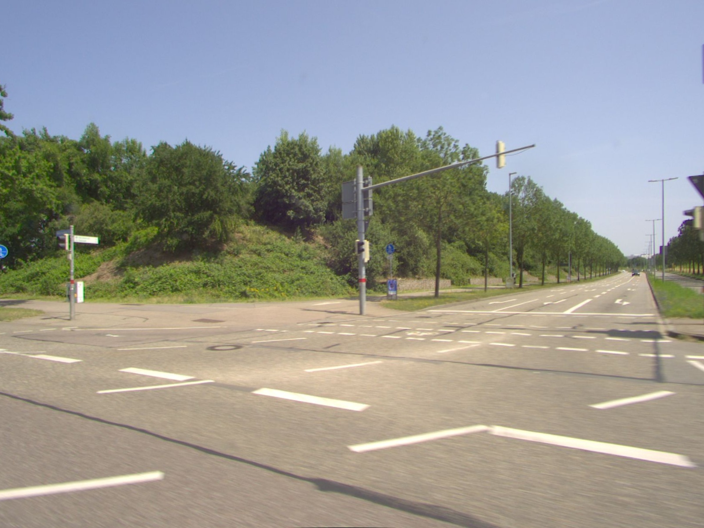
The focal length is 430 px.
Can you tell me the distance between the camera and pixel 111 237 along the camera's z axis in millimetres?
36217

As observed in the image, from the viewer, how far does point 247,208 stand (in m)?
38.3

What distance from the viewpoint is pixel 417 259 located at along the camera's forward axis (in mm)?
48497

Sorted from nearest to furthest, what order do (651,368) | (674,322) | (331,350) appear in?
1. (651,368)
2. (331,350)
3. (674,322)

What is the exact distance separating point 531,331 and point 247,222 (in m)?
30.9

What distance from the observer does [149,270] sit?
28.2 meters

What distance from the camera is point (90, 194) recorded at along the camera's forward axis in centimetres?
3947

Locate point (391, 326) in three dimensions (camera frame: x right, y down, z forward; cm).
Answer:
(123, 190, 1363)

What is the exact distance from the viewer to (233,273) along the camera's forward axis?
91.9 feet

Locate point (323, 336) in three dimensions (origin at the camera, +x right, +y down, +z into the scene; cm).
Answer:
(-74, 182, 1116)

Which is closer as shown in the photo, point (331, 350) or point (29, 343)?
point (331, 350)

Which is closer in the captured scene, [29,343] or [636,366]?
[636,366]

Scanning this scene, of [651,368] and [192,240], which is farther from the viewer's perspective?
[192,240]

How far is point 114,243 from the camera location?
3503cm

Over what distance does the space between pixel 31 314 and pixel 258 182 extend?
91.7ft

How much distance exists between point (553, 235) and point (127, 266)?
126ft

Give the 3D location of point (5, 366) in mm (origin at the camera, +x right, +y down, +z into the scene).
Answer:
(-6044, 1712, 7356)

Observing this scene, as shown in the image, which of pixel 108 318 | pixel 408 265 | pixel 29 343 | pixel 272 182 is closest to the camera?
pixel 29 343

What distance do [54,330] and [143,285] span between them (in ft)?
47.3

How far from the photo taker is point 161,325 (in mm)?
14832

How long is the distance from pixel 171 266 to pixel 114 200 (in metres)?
19.3

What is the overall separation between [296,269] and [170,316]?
1573 centimetres

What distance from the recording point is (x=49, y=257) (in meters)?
35.1
